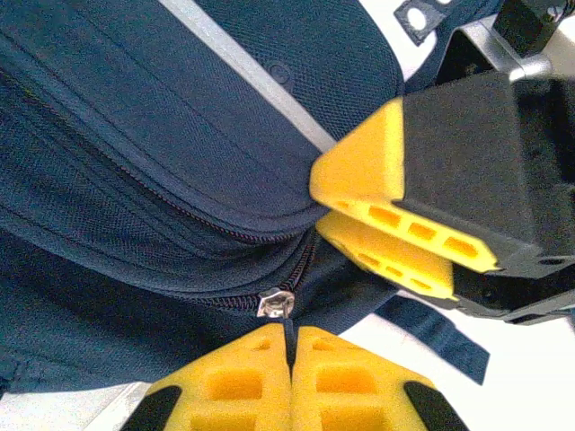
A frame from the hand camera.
What depth does the camera see the spot at pixel <382, 365> at?
A. 2 cm B. 5 cm C. 3 cm D. 7 cm
=> D
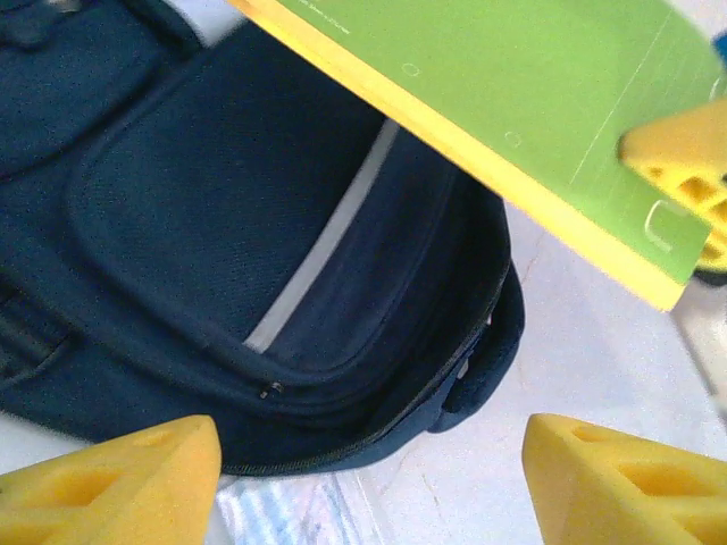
What depth does the camera see the spot at pixel <656, 474> at?
A. 7 cm B. 11 cm
=> A
